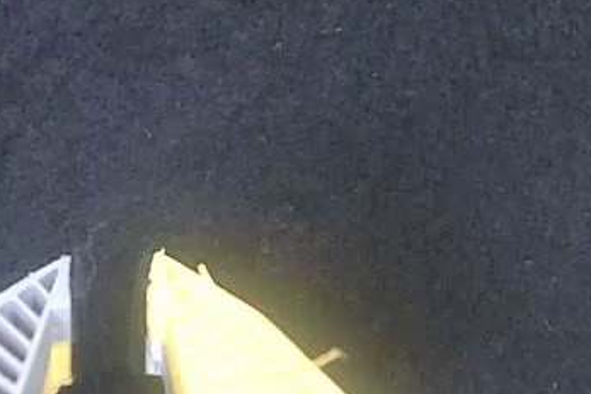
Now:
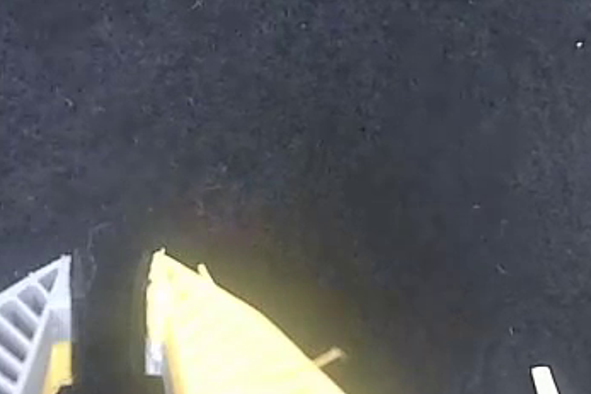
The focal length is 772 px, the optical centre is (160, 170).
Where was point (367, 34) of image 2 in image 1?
[435, 87]
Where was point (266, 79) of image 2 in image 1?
[336, 123]
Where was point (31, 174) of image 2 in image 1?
[106, 201]
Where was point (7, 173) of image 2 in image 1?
[84, 197]
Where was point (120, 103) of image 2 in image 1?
[195, 137]
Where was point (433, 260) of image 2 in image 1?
[484, 312]
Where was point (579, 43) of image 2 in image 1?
out of view
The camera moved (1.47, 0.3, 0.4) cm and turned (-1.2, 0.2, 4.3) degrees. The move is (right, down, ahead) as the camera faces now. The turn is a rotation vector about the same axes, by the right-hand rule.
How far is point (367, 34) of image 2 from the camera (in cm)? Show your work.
In image 1: (435, 87)
Lens distortion: small
Corrected for the turn = (435, 87) rotated by (1.2, -0.2, -4.3) degrees = (425, 50)
Shift in x = 425 − 367 = 58 px
Pixels from centre = 425 − 160 = 265 px
Depth = (focal length × move right − pixels from centre × move ahead) / shift = (772 × 1.47 − 265 × 0.4) / 58 = (1134.84 − 106) / 58 = 1028.84 / 58 = 17.7 cm
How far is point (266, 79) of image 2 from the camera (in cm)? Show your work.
In image 1: (336, 123)
Lens distortion: small
Corrected for the turn = (336, 123) rotated by (1.2, -0.2, -4.3) degrees = (329, 94)
Shift in x = 329 − 266 = 63 px
Pixels from centre = 329 − 160 = 169 px
Depth = (focal length × move right − pixels from centre × move ahead) / shift = (772 × 1.47 − 169 × 0.4) / 63 = (1134.84 − 67.6) / 63 = 1067.24 / 63 = 16.9 cm
